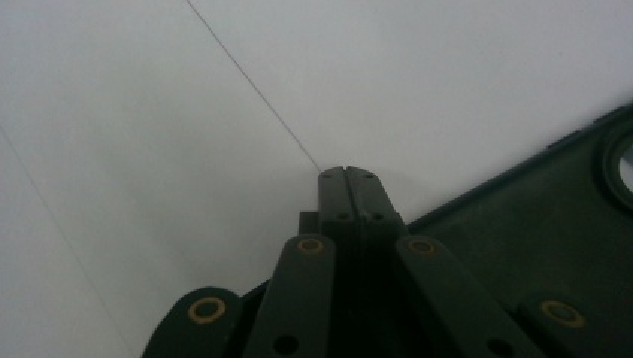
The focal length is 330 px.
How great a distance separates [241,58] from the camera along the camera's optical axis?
4.84 inches

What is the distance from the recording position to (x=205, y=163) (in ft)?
0.391

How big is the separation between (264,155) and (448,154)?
0.208 feet

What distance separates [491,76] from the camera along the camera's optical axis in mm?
111

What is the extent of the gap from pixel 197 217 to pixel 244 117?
1.58 inches

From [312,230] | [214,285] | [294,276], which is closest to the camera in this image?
[294,276]

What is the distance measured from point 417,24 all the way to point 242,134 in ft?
0.246

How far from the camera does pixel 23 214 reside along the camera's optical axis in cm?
12.5

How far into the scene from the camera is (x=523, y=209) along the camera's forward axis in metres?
0.087

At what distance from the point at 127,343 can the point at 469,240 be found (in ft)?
0.390

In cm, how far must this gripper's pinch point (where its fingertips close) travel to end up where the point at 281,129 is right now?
3.3

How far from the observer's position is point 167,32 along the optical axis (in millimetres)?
128

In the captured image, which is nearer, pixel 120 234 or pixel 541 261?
pixel 541 261

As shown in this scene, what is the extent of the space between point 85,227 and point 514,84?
163mm

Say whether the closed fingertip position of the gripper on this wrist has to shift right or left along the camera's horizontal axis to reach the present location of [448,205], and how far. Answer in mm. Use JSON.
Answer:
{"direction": "right", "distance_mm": 29}

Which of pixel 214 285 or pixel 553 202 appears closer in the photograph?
pixel 553 202

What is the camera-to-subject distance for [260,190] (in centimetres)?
11.5

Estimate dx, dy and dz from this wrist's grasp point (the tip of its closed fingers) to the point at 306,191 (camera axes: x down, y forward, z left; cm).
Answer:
(-0.2, 0.1, 1.2)

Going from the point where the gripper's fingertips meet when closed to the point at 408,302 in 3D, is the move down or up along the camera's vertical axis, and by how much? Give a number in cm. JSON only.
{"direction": "down", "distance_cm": 1.8}

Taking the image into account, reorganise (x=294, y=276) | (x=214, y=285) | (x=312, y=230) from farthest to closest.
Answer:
(x=214, y=285) → (x=312, y=230) → (x=294, y=276)

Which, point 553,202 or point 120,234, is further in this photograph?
point 120,234

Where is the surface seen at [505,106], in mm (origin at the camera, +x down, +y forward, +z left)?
(-24, 109, -64)

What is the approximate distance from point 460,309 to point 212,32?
0.125 m

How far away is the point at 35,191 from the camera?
4.95 inches

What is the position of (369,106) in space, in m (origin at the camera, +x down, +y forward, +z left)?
(-0.025, 0.115, -0.019)

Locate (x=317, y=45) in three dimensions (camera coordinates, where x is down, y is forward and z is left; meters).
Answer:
(-0.049, 0.120, 0.000)

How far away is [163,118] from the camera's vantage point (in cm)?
12.3
